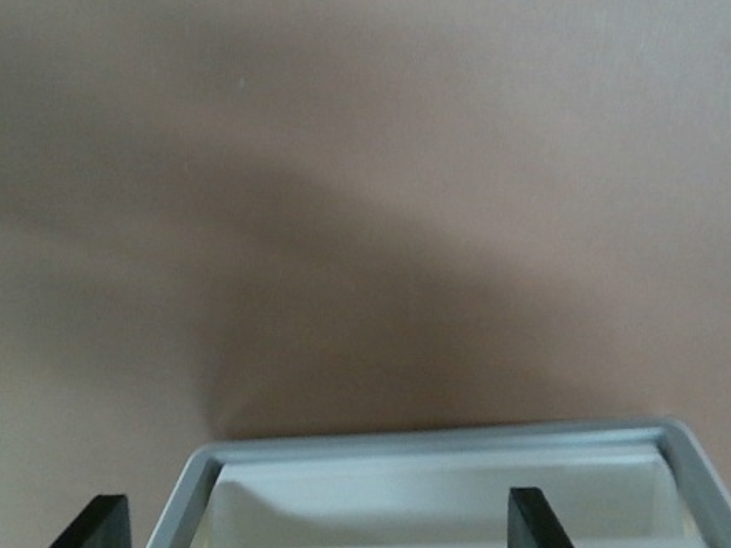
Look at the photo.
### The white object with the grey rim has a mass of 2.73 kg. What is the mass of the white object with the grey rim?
The white object with the grey rim has a mass of 2.73 kg.

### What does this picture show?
It shows a close view of a plain brownish surface with part of a white, grey-rimmed container-like object and two dark gripper fingers at the bottom.

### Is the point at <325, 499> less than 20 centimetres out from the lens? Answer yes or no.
no

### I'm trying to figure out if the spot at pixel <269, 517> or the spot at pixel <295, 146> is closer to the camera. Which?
the spot at pixel <295, 146>

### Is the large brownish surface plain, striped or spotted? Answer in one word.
Plain

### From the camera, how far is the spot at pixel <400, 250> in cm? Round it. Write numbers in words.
thirty-three centimetres

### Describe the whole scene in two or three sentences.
Most of the view is a smooth, brownish surface with soft shadows and lighter patches across it. At the bottom is part of a white object with a grey rim and rounded corners. Two dark gripper fingers poke in from the bottom edge.

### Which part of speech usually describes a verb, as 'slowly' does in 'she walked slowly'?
An adverb usually describes a verb.

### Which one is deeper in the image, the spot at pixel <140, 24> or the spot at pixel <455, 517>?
the spot at pixel <455, 517>

